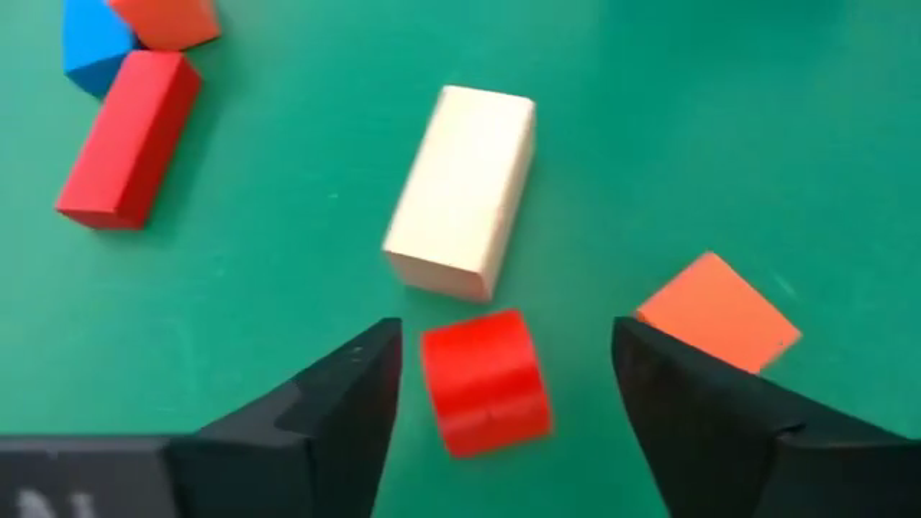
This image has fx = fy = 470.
Question: Would a 0.016 metres slot accommodate the small red block near x=488, y=380 widthwise? Yes or no?
Answer: No.

Question: Can you tell how far the salmon block near x=718, y=308 is from the camera in metres? Number only.
Answer: 0.13

Question: Please report the distance between the lens and the cream block near x=461, y=190. In metres, please. Number only.
Answer: 0.14

